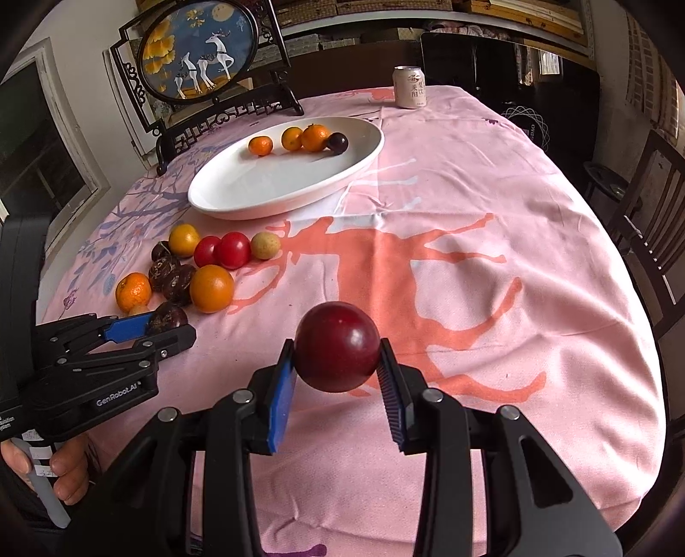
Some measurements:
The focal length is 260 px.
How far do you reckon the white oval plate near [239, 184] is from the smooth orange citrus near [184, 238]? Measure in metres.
0.120 metres

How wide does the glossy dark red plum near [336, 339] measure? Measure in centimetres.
3.6 centimetres

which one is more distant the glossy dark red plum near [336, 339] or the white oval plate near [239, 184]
the white oval plate

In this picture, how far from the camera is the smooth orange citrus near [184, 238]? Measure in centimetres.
23.5 centimetres

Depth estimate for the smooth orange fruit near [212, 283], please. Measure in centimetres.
18.1 centimetres

